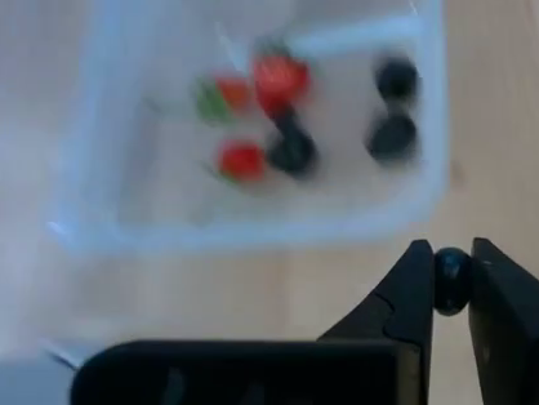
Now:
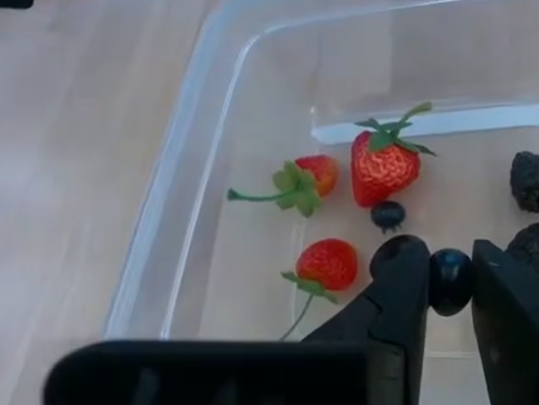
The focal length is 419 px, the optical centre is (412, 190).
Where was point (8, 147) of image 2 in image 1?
out of view
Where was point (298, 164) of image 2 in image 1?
[209, 82]
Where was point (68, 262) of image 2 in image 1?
[41, 186]
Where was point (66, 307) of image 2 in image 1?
[44, 220]
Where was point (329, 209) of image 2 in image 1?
[244, 121]
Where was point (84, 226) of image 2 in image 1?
[50, 156]
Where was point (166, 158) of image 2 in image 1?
[85, 76]
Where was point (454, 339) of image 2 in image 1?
[339, 211]
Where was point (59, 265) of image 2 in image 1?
[34, 189]
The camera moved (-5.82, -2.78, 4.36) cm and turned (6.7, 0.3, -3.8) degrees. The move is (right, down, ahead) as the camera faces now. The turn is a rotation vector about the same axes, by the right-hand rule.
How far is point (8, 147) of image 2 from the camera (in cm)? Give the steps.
In image 1: out of view, so can't triangulate
Estimated depth ≈ 28.4 cm
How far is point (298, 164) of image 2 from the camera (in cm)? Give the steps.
In image 1: (209, 82)
Lens distortion: small
With the camera's turn undone = (209, 82) rotated by (-6.7, -0.3, 3.8) degrees = (217, 120)
Parallax in x = 217 − 298 = -81 px
Pixels from centre = 217 − 412 = -195 px
Depth = (focal length × move right − pixels from centre × move ahead) / parallax = (419 × (-5.82) − (-195) × 4.36) / (-81) = (-2438.58 − (-850.2)) / (-81) = -1588.38 / (-81) = 19.6 cm
